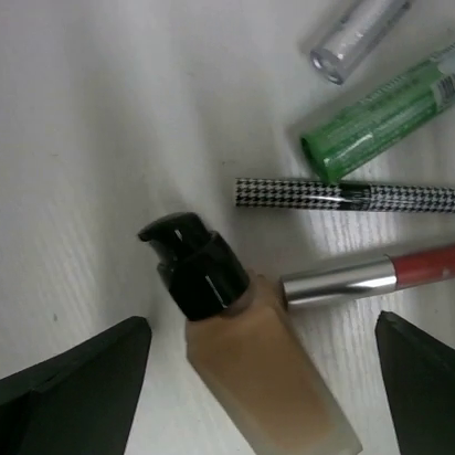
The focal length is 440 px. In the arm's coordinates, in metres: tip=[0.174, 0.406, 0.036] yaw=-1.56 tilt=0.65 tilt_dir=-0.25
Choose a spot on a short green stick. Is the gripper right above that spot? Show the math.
Short green stick: pixel (402, 104)
Going straight down, the gripper lands at: (261, 324)
Offset right in the picture ~ 0.044 m
Offset up in the picture ~ 0.071 m
Picture right, in the arm's axes = (cos(yaw), sin(yaw)) = (cos(-1.56), sin(-1.56)) = (0.011, -1.000)
Picture up, in the arm's axes = (-sin(yaw), cos(yaw)) = (1.000, 0.011)
Move = offset right * picture right + offset up * picture up = 0.044 * (0.011, -1.000) + 0.071 * (1.000, 0.011) = (0.071, -0.043) m
Goal = tip + move = (0.174, 0.406) + (0.071, -0.043) = (0.245, 0.363) m
Length of the move = sqrt(0.071**2 + (-0.043)**2) = 0.083 m
Lined up (within 0.02 m)? 0.083 >= 0.02, so no
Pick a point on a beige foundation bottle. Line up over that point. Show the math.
Beige foundation bottle: pixel (268, 392)
Going straight down, the gripper lands at: (261, 324)
Offset right in the picture ~ -0.001 m
Offset up in the picture ~ -0.015 m
Picture right, in the arm's axes = (cos(yaw), sin(yaw)) = (cos(-1.56), sin(-1.56)) = (0.011, -1.000)
Picture up, in the arm's axes = (-sin(yaw), cos(yaw)) = (1.000, 0.011)
Move = offset right * picture right + offset up * picture up = -0.001 * (0.011, -1.000) + (-0.015) * (1.000, 0.011) = (-0.015, 0.001) m
Goal = tip + move = (0.174, 0.406) + (-0.015, 0.001) = (0.159, 0.407) m
Length of the move = sqrt((-0.015)**2 + 0.001**2) = 0.015 m
Lined up already (within 0.02 m)? 0.015 < 0.02, so yes
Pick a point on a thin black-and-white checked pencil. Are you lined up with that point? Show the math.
Thin black-and-white checked pencil: pixel (408, 197)
Going straight down, the gripper lands at: (261, 324)
Offset right in the picture ~ 0.053 m
Offset up in the picture ~ 0.041 m
Picture right, in the arm's axes = (cos(yaw), sin(yaw)) = (cos(-1.56), sin(-1.56)) = (0.011, -1.000)
Picture up, in the arm's axes = (-sin(yaw), cos(yaw)) = (1.000, 0.011)
Move = offset right * picture right + offset up * picture up = 0.053 * (0.011, -1.000) + 0.041 * (1.000, 0.011) = (0.042, -0.053) m
Goal = tip + move = (0.174, 0.406) + (0.042, -0.053) = (0.216, 0.353) m
Length of the move = sqrt(0.042**2 + (-0.053)**2) = 0.068 m
Lined up (within 0.02 m)? 0.068 >= 0.02, so no
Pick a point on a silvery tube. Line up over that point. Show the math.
Silvery tube: pixel (358, 28)
Going straight down, the gripper lands at: (261, 324)
Offset right in the picture ~ 0.032 m
Offset up in the picture ~ 0.094 m
Picture right, in the arm's axes = (cos(yaw), sin(yaw)) = (cos(-1.56), sin(-1.56)) = (0.011, -1.000)
Picture up, in the arm's axes = (-sin(yaw), cos(yaw)) = (1.000, 0.011)
Move = offset right * picture right + offset up * picture up = 0.032 * (0.011, -1.000) + 0.094 * (1.000, 0.011) = (0.094, -0.031) m
Goal = tip + move = (0.174, 0.406) + (0.094, -0.031) = (0.268, 0.375) m
Length of the move = sqrt(0.094**2 + (-0.031)**2) = 0.099 m
Lined up already (within 0.02 m)? 0.099 >= 0.02, so no
